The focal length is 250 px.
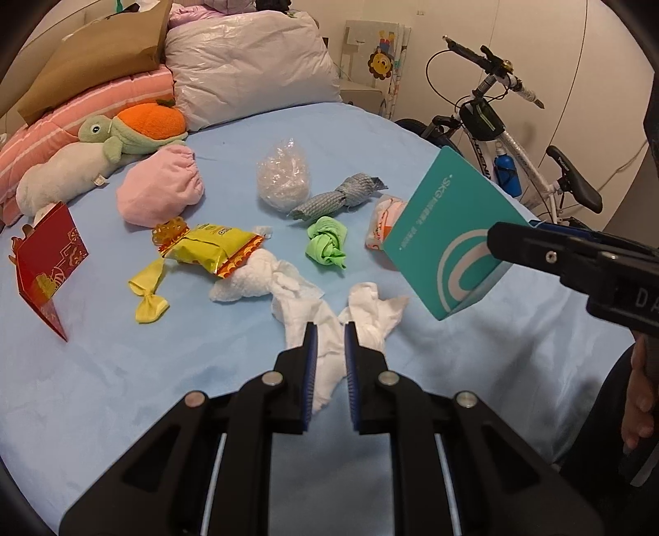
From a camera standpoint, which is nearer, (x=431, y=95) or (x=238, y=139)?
(x=238, y=139)

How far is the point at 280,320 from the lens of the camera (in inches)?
7.84

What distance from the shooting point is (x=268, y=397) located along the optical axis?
2.65 inches

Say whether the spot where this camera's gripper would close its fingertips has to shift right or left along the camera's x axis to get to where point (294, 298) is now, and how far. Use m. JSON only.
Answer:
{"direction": "left", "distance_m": 0.029}

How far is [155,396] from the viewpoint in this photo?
14.1cm

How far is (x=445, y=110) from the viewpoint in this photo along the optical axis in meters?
0.971

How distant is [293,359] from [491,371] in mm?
196

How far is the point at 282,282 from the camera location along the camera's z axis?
0.205 metres

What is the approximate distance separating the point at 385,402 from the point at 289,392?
0.030 meters

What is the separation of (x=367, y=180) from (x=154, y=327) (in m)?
0.285

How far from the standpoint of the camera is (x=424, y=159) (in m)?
0.450

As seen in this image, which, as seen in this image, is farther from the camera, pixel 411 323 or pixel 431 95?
pixel 431 95

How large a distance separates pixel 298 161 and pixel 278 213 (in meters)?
0.066

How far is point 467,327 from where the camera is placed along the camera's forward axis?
0.214 meters

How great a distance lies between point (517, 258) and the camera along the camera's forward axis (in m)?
0.095

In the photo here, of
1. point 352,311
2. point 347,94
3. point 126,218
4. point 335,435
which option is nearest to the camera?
point 335,435

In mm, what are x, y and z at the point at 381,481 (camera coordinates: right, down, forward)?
(34, 147, 126)

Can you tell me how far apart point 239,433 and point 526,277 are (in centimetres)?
36.3

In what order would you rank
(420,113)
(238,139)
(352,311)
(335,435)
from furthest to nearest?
(420,113), (238,139), (352,311), (335,435)

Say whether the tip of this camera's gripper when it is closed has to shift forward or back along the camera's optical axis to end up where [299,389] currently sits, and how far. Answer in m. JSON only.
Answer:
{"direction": "back", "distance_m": 0.058}

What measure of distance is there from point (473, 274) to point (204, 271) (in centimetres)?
22.4

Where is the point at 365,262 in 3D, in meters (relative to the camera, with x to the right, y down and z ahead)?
(0.034, -0.006, 0.255)

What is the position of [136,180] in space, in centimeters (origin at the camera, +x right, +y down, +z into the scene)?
(-24.1, -10.8, 22.9)

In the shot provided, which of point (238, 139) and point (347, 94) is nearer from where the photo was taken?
point (238, 139)

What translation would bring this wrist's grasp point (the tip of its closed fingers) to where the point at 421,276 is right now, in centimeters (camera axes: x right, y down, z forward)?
(5.8, -2.9, 2.6)

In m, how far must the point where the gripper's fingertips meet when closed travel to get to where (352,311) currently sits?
0.070

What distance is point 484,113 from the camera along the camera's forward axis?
0.568 metres
